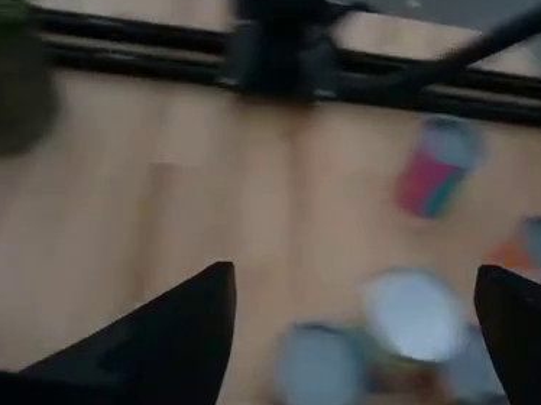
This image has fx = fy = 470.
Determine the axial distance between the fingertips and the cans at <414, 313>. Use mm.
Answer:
174 millimetres
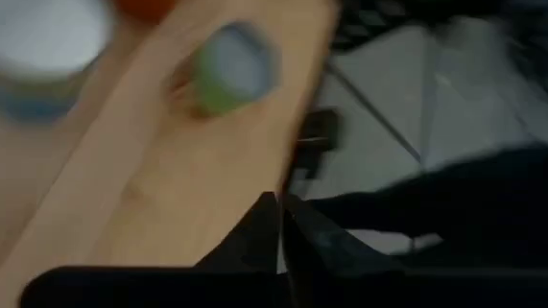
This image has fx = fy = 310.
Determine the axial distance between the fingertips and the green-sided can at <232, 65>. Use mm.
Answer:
171 millimetres
